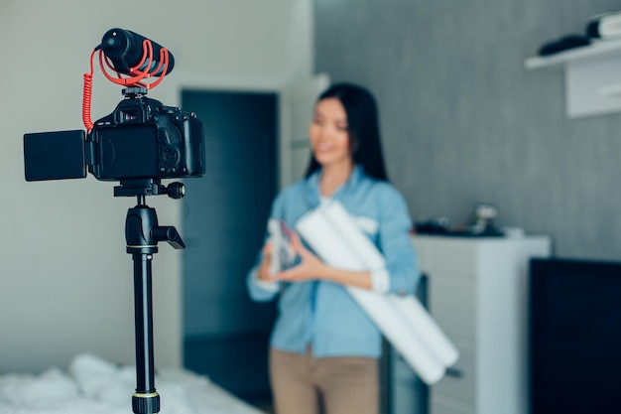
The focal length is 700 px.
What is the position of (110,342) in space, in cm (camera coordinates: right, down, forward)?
(-85, 58, 300)

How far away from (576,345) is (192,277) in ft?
12.1

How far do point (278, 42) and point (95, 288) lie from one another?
1852 millimetres

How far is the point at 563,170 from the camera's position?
2480 mm

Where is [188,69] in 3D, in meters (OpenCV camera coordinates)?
(-0.66, -0.75, 3.84)

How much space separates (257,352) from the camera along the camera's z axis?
509 centimetres

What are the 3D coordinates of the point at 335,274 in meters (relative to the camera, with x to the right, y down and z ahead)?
(0.06, 0.17, 1.74)

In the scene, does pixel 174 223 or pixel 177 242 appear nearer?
pixel 177 242

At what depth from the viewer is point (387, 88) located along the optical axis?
11.5 ft

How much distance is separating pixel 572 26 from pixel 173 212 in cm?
221

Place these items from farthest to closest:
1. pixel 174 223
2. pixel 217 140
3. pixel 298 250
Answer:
pixel 217 140
pixel 174 223
pixel 298 250

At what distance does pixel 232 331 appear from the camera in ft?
18.2

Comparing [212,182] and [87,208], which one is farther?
[212,182]

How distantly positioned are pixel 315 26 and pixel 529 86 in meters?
1.89

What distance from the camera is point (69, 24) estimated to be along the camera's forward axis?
2020mm

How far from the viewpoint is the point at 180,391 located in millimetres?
1615

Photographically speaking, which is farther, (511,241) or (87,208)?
(87,208)

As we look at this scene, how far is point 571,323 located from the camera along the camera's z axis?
221 centimetres

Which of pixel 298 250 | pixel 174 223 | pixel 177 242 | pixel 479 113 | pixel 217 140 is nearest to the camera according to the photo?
pixel 177 242

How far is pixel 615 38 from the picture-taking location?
210 cm

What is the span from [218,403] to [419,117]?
6.14 ft

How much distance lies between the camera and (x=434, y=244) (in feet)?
8.66

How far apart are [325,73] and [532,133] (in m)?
1.73
